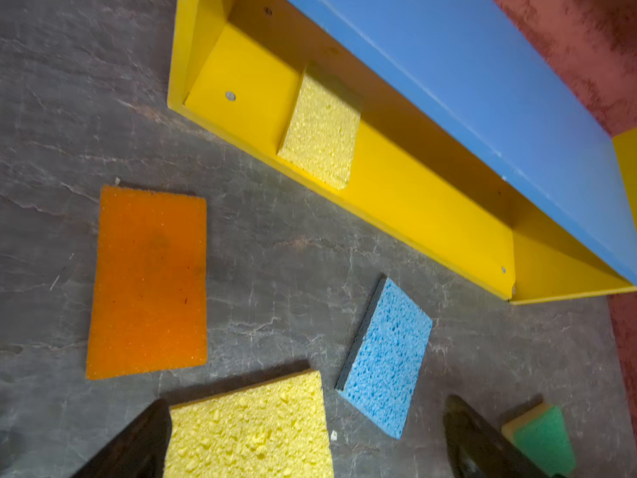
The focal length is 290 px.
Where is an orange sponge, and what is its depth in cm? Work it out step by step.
Position in the image: (147, 332)
Edge pixels: (145, 371), (161, 193)
Size in pixels = √((161 - 145)² + (371 - 193)²) = 179 px
True size ≈ 11.3 cm
Distance from the camera = focal length × true size / size in pixels = 290 × 11.3 / 179 = 18.3 cm
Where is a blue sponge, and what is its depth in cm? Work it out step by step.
Position in the image: (380, 374)
Edge pixels: (366, 415), (413, 302)
Size in pixels = √((413 - 366)² + (415 - 302)²) = 122 px
True size ≈ 12.0 cm
Distance from the camera = focal length × true size / size in pixels = 290 × 12.0 / 122 = 28.5 cm
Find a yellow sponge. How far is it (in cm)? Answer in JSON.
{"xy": [248, 454], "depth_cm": 20.2}
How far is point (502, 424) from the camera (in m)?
0.359
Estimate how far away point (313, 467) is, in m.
0.221
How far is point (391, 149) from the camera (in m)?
0.368
